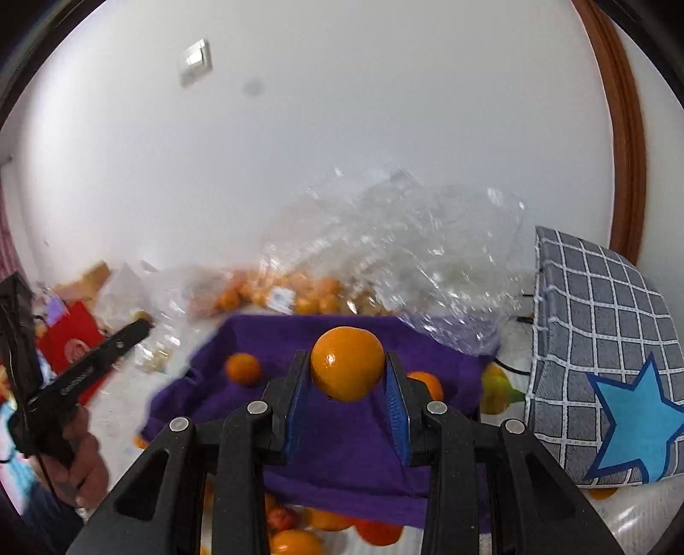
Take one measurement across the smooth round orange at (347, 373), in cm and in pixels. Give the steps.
Physical size: about 3.4 cm
Edge pixels: (347, 326), (347, 401)
Apparent size = 401 - 326 = 75 px
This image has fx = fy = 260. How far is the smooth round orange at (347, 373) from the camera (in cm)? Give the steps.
Distance from the camera = focal length * physical size / apparent size = 260 * 3.4 / 75 = 11.8 cm
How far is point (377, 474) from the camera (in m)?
0.17
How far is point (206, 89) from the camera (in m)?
0.35
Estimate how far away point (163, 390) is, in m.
0.25
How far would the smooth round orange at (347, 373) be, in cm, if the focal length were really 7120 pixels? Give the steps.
Distance from the camera = focal length * physical size / apparent size = 7120 * 3.4 / 75 = 322.8 cm
